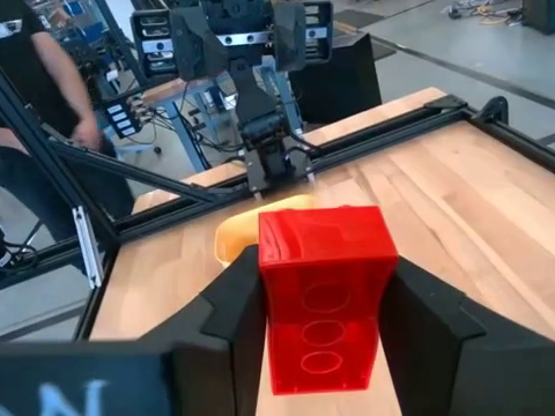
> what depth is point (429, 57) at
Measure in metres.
3.352
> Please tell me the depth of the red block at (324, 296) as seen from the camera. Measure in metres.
0.091
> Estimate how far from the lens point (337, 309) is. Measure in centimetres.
9.4
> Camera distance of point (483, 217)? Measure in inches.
19.3
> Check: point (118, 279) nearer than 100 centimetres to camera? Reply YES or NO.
YES
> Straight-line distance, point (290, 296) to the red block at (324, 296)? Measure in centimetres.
0.8
